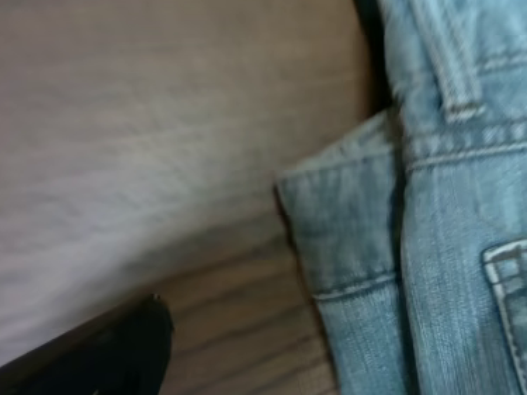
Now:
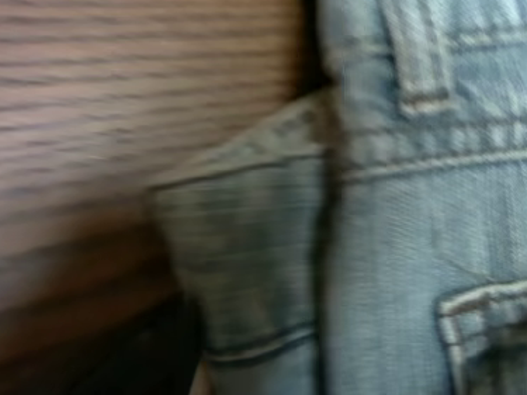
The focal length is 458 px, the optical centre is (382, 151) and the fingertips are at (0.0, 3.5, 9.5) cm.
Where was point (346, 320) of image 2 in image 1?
[418, 264]
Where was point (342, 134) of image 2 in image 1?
[404, 138]
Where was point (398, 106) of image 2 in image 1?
[442, 115]
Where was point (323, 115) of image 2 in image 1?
[390, 126]
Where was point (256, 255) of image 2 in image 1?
[351, 223]
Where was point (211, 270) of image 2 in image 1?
[321, 235]
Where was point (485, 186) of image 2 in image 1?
[512, 168]
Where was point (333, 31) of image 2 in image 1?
[395, 69]
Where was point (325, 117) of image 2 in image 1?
[392, 127]
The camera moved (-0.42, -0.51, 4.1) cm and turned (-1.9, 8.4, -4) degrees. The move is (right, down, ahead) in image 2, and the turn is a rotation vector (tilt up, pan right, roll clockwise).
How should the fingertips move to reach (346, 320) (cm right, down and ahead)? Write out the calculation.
Same point in image 1: (418, 264)
Lens distortion: small
With the camera's turn undone = (418, 264) rotated by (1.9, -8.4, 4) degrees = (343, 248)
Disparity in y = 248 − 320 = -72 px
Pixels from centre = 248 − 151 = 97 px
Depth = (focal length × move down − pixels from centre × move ahead) ÷ disparity = (458 × (-0.51) − 97 × 4.1) ÷ (-72) = (-233.58 − 397.7) ÷ (-72) = -631.28 ÷ (-72) = 8.8 cm
Right of the camera = (x − centre x) × depth ÷ focal length = (346 − 382) × 8.8 ÷ 458 = -0.7 cm
Down from the camera = (y − centre y) × depth ÷ focal length = (320 − 151) × 8.8 ÷ 458 = 3.2 cm
Offset = (right, down, depth) − fingertips = (-0.7, 3.2, 8.8) − (0.0, 3.5, 9.5) = (-0.7, -0.3, -0.7) cm
Between the fingers? yes
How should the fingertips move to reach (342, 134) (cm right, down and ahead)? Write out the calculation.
Same point in image 1: (404, 138)
Lens distortion: small, but the shift is too small to rely on once the turn is undone
Depth ≈ 9.3 cm
Right of the camera = (x − centre x) × depth ÷ focal length = (342 − 382) × 9.3 ÷ 458 = -0.8 cm
Down from the camera = (y − centre y) × depth ÷ focal length = (134 − 151) × 9.3 ÷ 458 = -0.3 cm
Offset = (right, down, depth) − fingertips = (-0.8, -0.3, 9.3) − (0.0, 3.5, 9.5) = (-0.8, -3.8, -0.2) cm
Between the fingers? no
